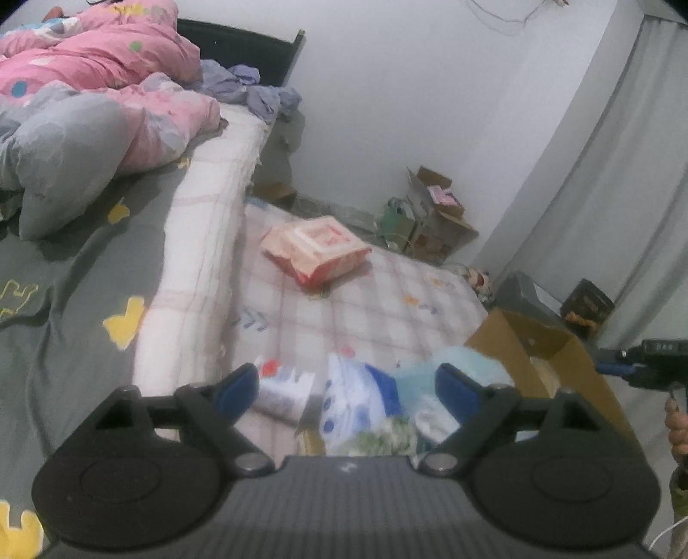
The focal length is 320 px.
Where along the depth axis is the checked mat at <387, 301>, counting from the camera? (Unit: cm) 56cm
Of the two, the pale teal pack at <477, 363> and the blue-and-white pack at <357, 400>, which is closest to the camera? the blue-and-white pack
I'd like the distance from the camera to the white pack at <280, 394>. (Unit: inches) 11in
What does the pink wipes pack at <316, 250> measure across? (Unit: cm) 13cm
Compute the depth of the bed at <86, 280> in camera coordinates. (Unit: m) 0.26m
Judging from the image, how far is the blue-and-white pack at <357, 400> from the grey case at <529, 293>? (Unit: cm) 119cm
